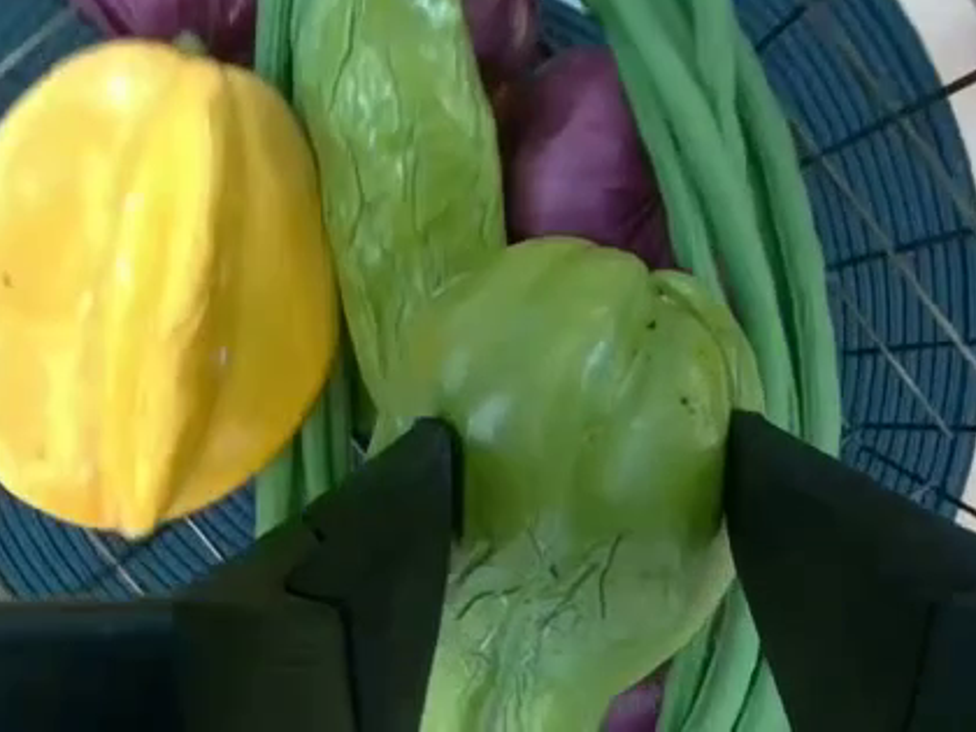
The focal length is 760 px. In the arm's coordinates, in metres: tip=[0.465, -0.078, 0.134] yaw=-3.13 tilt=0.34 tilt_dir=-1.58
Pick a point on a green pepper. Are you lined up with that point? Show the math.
Green pepper: at (575, 398)
Where the gripper would land: (583, 452)
Error right in the image ≈ -0.002 m
Error up in the image ≈ 0.009 m
Image right, in the arm's axes = (cos(yaw), sin(yaw)) = (cos(-3.13), sin(-3.13)) = (-1.000, -0.012)
Image up, in the arm's axes = (-sin(yaw), cos(yaw)) = (0.012, -1.000)
Move = error right * image right + error up * image up = -0.002 * (-1.000, -0.012) + 0.009 * (0.012, -1.000) = (0.002, -0.009) m
Target = tip + move = (0.465, -0.078) + (0.002, -0.009) = (0.467, -0.087) m
Distance to move = sqrt(0.002^2 + (-0.009)^2) = 0.009 m
Lined up (within 0.02 m)? 0.009 < 0.02, so yes
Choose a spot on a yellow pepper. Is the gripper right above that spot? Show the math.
Yellow pepper: at (135, 277)
Where the gripper would land: (583, 452)
Error right in the image ≈ -0.077 m
Error up in the image ≈ 0.027 m
Image right, in the arm's axes = (cos(yaw), sin(yaw)) = (cos(-3.13), sin(-3.13)) = (-1.000, -0.012)
Image up, in the arm's axes = (-sin(yaw), cos(yaw)) = (0.012, -1.000)
Move = error right * image right + error up * image up = -0.077 * (-1.000, -0.012) + 0.027 * (0.012, -1.000) = (0.077, -0.026) m
Target = tip + move = (0.465, -0.078) + (0.077, -0.026) = (0.542, -0.104) m
Distance to move = sqrt(0.077^2 + (-0.026)^2) = 0.081 m
Lined up (within 0.02 m)? 0.081 >= 0.02, so no
